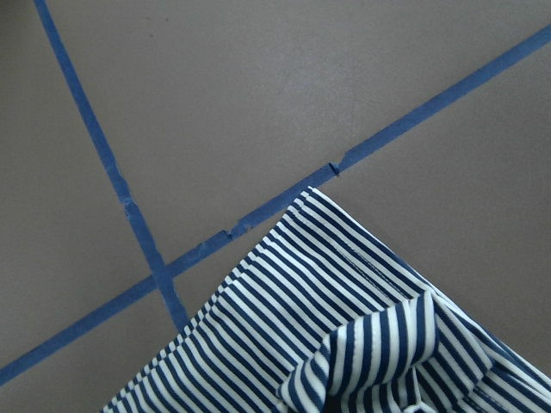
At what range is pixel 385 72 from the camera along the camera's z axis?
26.7 centimetres

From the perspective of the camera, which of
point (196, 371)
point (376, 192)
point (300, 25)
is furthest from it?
point (300, 25)

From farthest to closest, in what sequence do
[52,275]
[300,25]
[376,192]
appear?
[300,25]
[52,275]
[376,192]

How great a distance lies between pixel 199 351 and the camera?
0.221 meters

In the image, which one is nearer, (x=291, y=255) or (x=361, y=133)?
(x=291, y=255)

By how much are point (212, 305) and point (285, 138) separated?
116 millimetres

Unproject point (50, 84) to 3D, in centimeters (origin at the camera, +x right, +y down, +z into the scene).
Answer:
(-18.8, -10.0, 33.1)

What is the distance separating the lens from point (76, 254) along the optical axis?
267 millimetres

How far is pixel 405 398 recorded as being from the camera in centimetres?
18.9

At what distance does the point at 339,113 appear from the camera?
264 mm

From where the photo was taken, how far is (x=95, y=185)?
0.933 feet

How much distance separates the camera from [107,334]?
243 millimetres

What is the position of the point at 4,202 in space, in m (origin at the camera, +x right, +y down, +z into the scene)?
(-0.203, -0.002, 0.296)

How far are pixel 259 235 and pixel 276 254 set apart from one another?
0.064ft

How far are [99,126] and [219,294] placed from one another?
0.169m

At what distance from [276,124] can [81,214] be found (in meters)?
0.150

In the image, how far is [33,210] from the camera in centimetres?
28.8

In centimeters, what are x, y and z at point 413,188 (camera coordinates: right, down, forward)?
(8.1, -1.0, 23.5)

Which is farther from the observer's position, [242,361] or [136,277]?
[136,277]

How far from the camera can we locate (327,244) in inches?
9.13

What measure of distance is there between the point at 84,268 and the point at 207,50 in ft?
0.599

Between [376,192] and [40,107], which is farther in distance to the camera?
[40,107]

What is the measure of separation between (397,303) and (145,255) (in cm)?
15.6
